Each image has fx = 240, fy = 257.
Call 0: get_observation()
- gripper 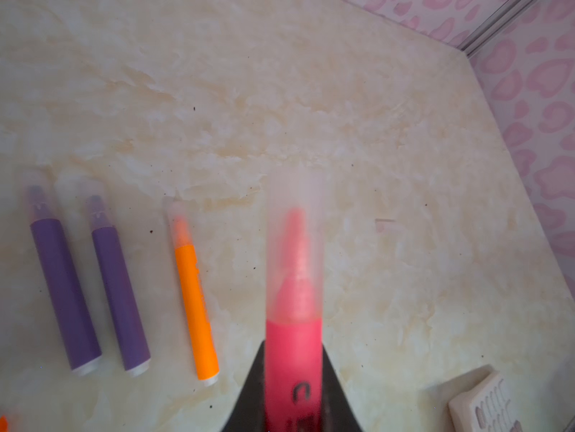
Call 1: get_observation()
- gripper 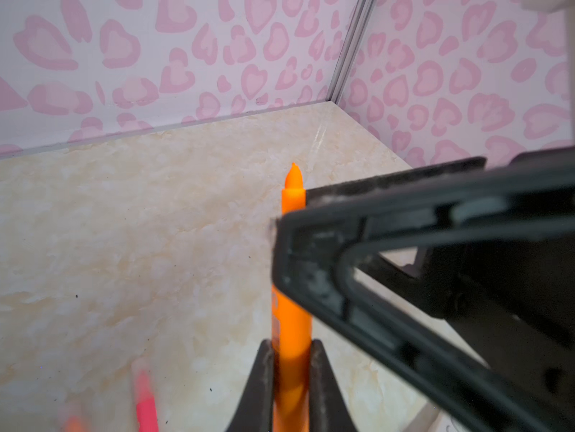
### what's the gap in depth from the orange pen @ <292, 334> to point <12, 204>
238 mm

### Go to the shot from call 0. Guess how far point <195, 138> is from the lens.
239 mm

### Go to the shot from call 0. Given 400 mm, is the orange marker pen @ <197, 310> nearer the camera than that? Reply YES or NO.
YES

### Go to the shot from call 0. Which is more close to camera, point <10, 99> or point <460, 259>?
Point <10, 99>

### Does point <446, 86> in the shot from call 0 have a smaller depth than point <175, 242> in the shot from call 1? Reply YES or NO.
NO

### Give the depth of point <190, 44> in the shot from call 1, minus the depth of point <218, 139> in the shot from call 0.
195 mm

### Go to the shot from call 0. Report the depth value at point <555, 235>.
532 mm

